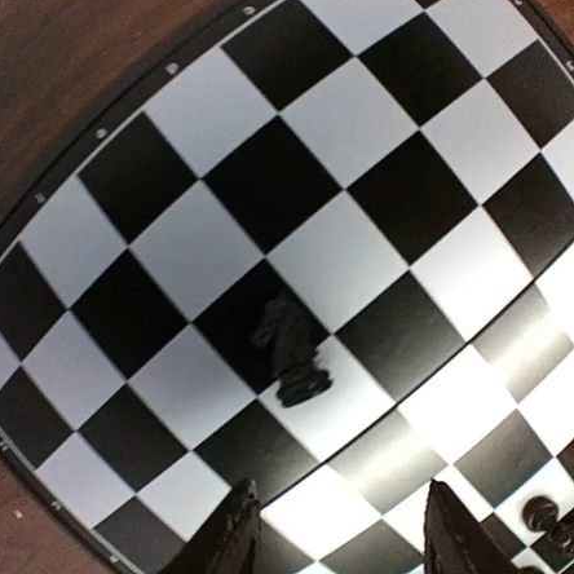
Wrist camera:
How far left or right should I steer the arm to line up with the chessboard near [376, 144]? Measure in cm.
1.0 centimeters right
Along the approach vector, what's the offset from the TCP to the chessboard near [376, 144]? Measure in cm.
7.3 centimeters
